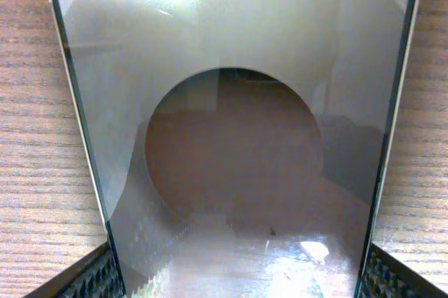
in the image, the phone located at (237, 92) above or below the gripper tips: above
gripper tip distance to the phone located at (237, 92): 0.06m
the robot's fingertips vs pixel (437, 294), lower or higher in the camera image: higher
